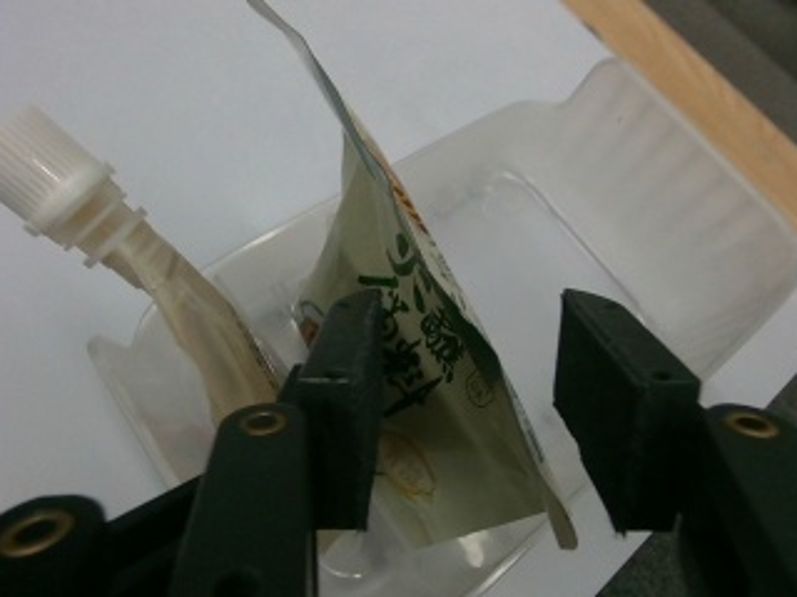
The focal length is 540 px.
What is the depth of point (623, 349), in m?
0.079
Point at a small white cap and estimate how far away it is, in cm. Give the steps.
Location: (23, 160)
Edge pixels: (2, 202), (62, 132)
Apparent size = √((62 − 2)² + (202 − 132)²) = 92 px
Actual size ≈ 1.6 cm
Depth = focal length × actual size / apparent size = 540 × 1.6 / 92 = 9.4 cm
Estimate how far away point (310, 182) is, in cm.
28.8
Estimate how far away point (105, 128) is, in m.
0.281
